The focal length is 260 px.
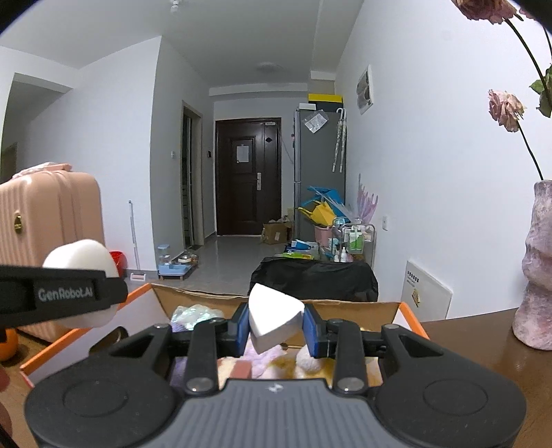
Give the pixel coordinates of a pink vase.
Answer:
(536, 268)

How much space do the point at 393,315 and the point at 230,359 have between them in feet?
0.63

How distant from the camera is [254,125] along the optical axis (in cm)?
414.8

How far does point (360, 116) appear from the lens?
193.8 cm

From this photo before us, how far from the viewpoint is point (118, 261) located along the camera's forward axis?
236.9 cm

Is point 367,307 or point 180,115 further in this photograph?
point 180,115

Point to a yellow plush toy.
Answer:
(303,360)

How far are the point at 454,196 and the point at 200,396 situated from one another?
3.367 feet

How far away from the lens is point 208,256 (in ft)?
10.99

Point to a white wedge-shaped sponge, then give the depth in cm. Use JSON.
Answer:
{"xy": [272, 319], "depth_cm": 13.2}

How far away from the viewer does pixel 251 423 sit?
0.04 meters

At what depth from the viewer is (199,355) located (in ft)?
0.23

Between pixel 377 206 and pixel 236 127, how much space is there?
3.41 metres

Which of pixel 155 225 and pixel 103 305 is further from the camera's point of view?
pixel 155 225

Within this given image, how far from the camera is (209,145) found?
4.04 m

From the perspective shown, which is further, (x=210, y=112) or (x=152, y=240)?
(x=210, y=112)

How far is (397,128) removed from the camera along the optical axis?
1.23m

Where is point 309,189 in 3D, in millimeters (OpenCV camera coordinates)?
(339, -621, 2597)

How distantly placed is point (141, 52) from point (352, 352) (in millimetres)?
3198

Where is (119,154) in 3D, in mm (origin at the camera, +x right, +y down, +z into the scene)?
(-1642, -986, 2181)
